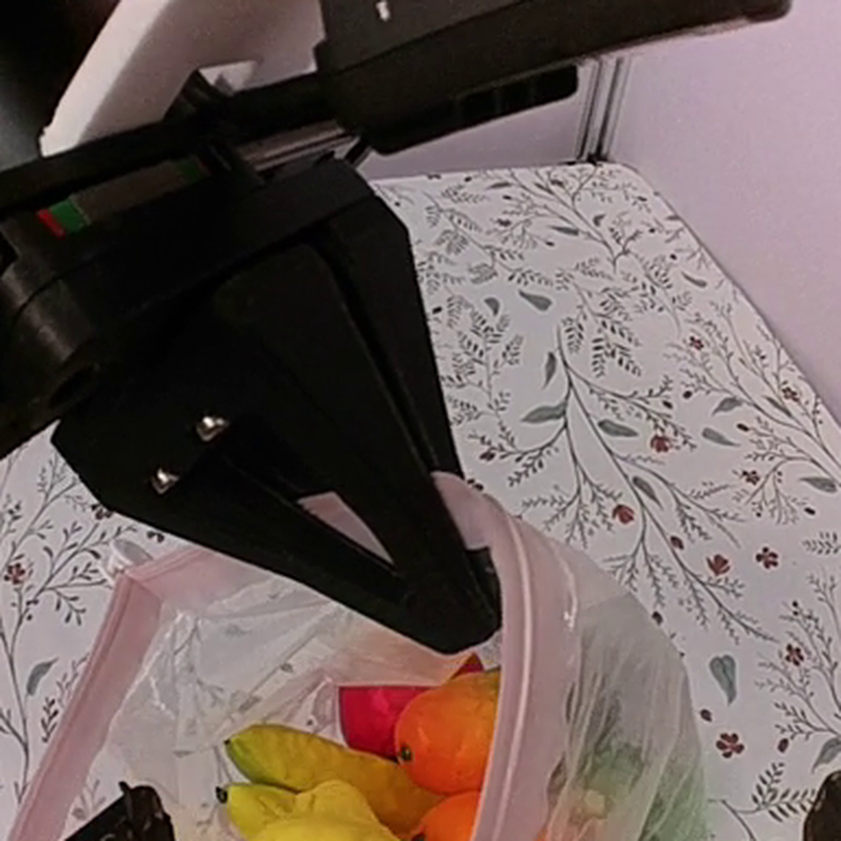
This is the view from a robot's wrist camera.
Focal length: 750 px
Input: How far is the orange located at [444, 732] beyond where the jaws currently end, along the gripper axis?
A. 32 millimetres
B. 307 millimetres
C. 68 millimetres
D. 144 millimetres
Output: D
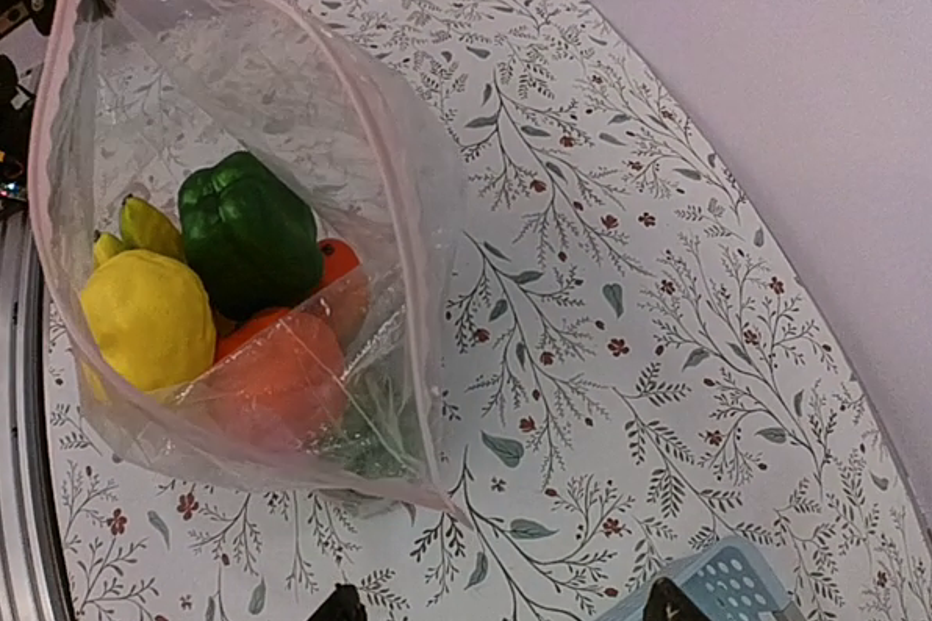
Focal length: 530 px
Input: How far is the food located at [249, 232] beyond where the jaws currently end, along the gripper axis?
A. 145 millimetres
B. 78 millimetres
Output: A
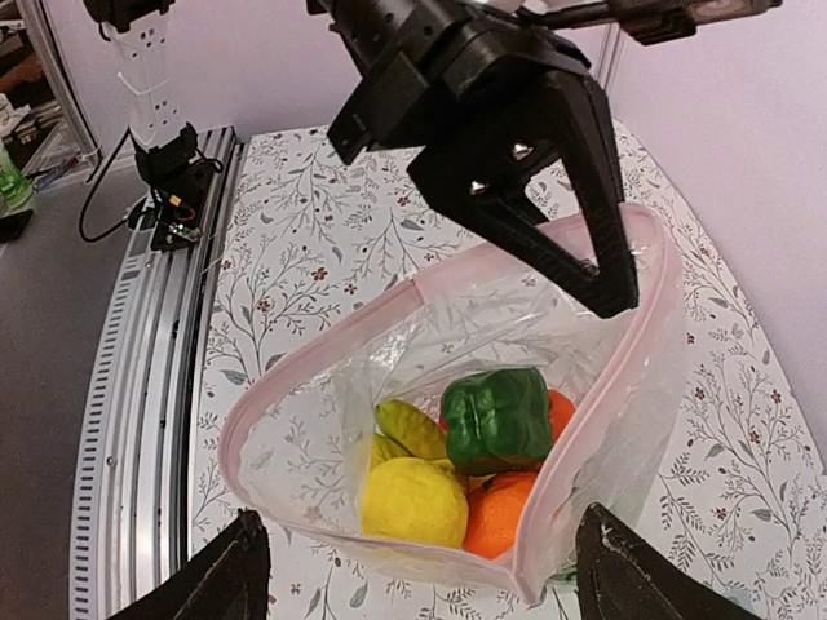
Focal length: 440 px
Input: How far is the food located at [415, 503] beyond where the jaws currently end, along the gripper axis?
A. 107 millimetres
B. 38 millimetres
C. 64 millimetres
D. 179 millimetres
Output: A
